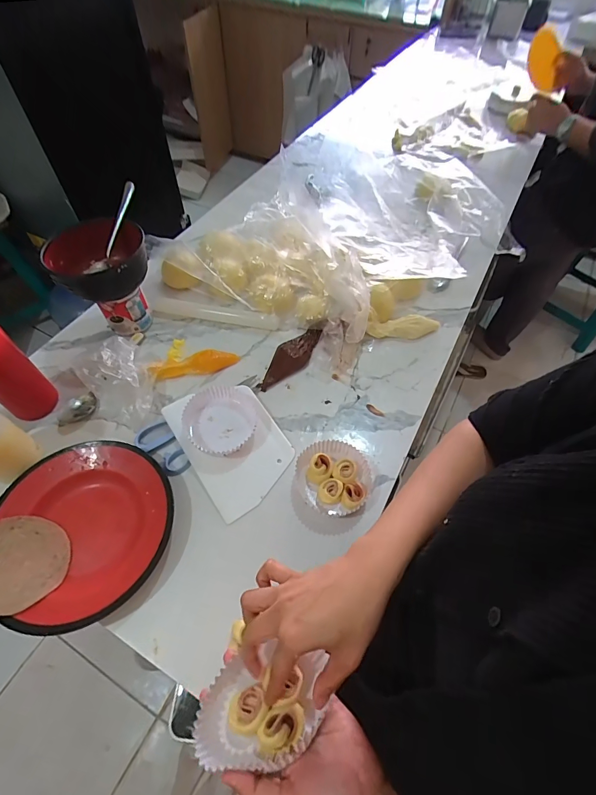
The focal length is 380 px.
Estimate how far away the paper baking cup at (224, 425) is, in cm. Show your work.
Edges: (181, 420), (257, 420)
True span ≈ 10.6 cm
Span in the image = 257 − 181 = 76 px
Depth = focal length × true span ÷ span in the image = 380 × 10.6 ÷ 76 = 53.0 cm
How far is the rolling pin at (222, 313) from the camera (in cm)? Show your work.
Edges: (151, 304), (278, 323)
True span ≈ 22.1 cm
Span in the image = √((278 − 151)² + (323 − 304)²) = 128 px
Depth = focal length × true span ÷ span in the image = 380 × 22.1 ÷ 128 = 65.6 cm
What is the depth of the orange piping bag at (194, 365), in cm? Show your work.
Edges: (152, 376), (236, 355)
True span ≈ 13.7 cm
Span in the image = √((236 − 152)² + (376 − 355)²) = 87 px
Depth = focal length × true span ÷ span in the image = 380 × 13.7 ÷ 87 = 59.8 cm
